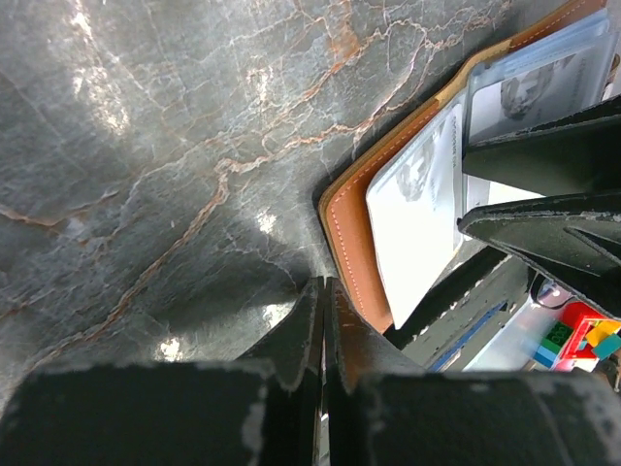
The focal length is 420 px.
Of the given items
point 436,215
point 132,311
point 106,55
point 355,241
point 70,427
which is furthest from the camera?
point 436,215

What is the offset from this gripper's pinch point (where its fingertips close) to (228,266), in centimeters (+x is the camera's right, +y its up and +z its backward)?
(-2.8, 1.0, 3.2)

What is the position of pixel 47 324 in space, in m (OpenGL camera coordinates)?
(-0.055, -0.019, -0.089)

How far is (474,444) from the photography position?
29mm

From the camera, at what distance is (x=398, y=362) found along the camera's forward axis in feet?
0.254

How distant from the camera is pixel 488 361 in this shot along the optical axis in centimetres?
44.4

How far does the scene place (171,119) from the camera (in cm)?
8.7

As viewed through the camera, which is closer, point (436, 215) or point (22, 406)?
point (22, 406)

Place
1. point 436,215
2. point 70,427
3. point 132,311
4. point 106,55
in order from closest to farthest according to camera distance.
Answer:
point 70,427, point 106,55, point 132,311, point 436,215

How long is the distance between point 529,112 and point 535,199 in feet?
0.150

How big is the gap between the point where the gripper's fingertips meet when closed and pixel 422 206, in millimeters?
52

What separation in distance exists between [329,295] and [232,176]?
0.147 ft

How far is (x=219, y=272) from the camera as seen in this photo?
11.6 cm

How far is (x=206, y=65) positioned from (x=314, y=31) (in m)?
0.030

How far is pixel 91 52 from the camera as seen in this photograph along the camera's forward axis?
0.238 ft

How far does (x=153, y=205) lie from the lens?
0.093 meters

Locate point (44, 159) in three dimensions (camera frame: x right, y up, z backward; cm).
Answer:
(-4.6, 1.3, -7.5)

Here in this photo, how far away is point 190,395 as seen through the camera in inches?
1.27

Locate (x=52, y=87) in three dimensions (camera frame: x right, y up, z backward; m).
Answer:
(-0.043, 0.024, -0.071)

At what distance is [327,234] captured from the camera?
0.137m

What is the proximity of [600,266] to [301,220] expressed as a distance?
0.124 m

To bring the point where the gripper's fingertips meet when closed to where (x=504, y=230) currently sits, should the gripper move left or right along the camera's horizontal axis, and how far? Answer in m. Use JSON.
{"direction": "right", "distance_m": 0.067}

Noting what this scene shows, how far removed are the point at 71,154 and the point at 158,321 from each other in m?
0.049

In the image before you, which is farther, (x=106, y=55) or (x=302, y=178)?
(x=302, y=178)

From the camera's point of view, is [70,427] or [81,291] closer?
[70,427]

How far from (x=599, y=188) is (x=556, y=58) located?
0.191 ft

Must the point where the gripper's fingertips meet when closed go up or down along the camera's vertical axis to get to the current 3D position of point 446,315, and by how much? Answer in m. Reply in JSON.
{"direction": "down", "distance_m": 0.035}
